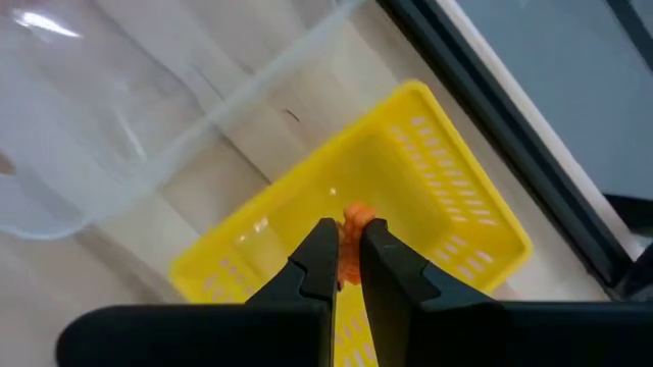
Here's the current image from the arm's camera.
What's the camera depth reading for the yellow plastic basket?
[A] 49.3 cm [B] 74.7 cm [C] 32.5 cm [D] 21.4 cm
D
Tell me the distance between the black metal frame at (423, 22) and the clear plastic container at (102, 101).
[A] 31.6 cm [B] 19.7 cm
B
